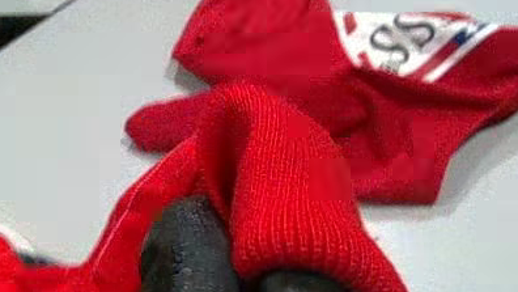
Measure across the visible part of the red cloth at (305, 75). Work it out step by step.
Actual span ≈ 32.8 cm
Opposite edges: (174, 50), (508, 115)
Apparent span = sqrt((508 - 174)^2 + (115 - 50)^2) = 340 px
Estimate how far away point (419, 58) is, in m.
0.43
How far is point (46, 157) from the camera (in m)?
0.52
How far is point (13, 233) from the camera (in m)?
0.43
